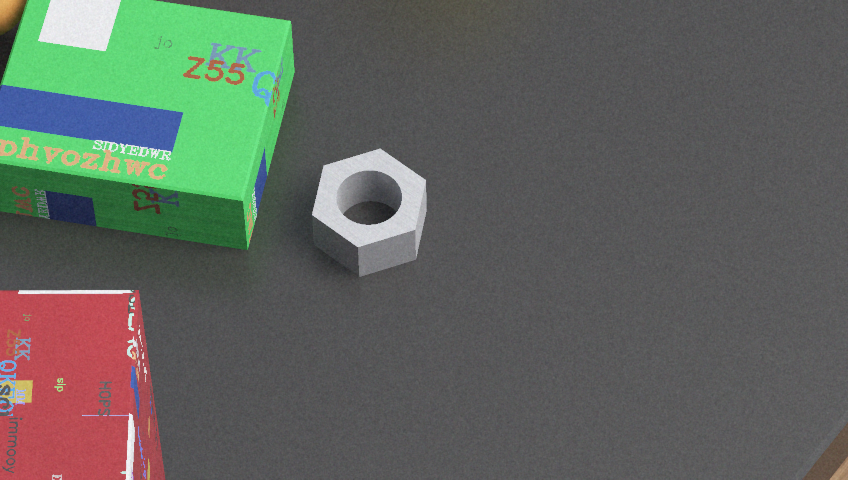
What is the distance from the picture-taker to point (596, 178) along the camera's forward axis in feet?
3.81

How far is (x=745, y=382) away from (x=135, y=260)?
191 mm

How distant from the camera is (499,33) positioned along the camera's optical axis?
119.3cm

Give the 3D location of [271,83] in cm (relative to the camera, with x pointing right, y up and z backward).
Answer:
(-4.7, 4.8, -114.8)

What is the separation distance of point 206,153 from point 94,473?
201 mm

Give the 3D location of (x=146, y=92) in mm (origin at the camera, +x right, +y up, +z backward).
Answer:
(-86, 45, -1147)

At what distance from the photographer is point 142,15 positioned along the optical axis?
116.3 centimetres

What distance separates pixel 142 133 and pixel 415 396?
0.12m

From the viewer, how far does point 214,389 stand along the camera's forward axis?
44.14 inches

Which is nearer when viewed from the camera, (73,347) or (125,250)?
(73,347)

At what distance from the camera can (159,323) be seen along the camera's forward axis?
1.13m

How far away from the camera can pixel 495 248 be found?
1148 mm

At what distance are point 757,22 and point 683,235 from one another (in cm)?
8.6

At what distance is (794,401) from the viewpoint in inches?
43.96

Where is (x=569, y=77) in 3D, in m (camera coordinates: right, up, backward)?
(0.046, 0.052, -1.183)

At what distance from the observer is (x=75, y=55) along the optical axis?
1155mm

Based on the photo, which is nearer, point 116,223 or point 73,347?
point 73,347

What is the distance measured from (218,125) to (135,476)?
194mm

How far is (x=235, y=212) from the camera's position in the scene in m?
1.13

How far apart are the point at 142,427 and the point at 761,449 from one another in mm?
210
